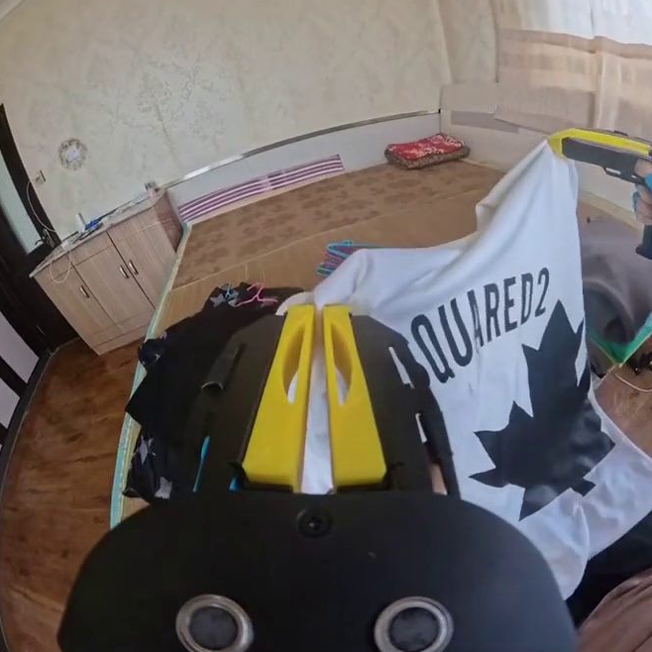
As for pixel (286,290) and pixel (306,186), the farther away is pixel (306,186).
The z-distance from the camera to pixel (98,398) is 6 feet.
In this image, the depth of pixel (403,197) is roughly 5 feet.
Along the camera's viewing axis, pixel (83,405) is 5 feet out.
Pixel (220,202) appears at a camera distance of 7 feet.
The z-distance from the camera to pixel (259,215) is 6 feet.
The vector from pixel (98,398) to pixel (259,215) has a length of 6 feet.
